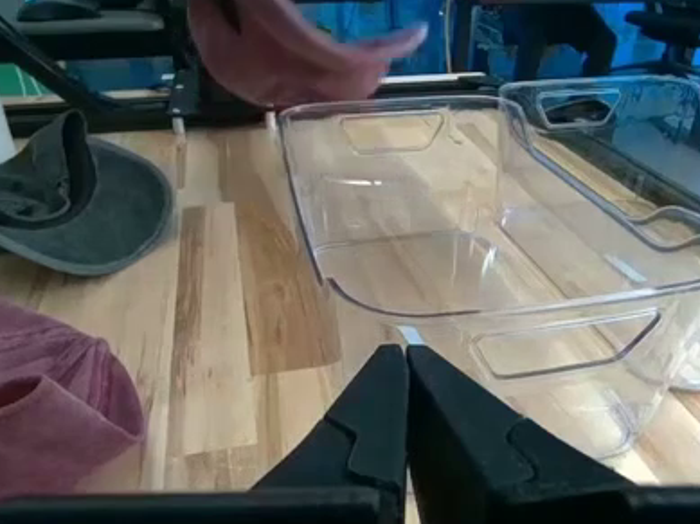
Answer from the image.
Operator: Is the pink cloth at x=279, y=62 positioned to the left or right of the gripper in this frame?
Robot: left
Operator: From the wrist camera view, how far is the dark hat at x=67, y=206 from the fingertips? [millimeters]
Robot: approx. 439 mm
Operator: Operator here: in the gripper camera, should I jog up or down to aim at the pink cloth at x=279, y=62?
Robot: up
Operator: Robot self-check: advance 700 mm in gripper direction; still short of the pink cloth at x=279, y=62? Answer yes or no.
Robot: no
